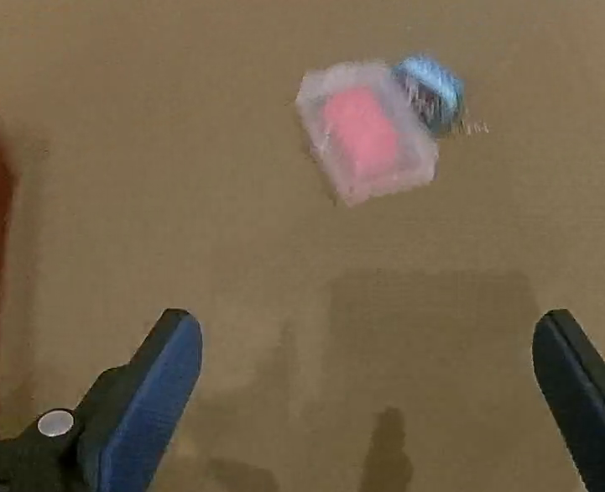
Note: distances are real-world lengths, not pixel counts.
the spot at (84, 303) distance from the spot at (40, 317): 2.3 centimeters
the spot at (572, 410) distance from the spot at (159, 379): 7.7 centimeters
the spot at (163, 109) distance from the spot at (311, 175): 9.1 centimeters
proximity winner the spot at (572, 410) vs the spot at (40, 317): the spot at (572, 410)
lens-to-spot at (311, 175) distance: 26.0 centimeters
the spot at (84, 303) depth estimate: 21.8 centimeters
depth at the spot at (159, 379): 9.1 centimeters
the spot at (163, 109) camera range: 27.0 centimeters
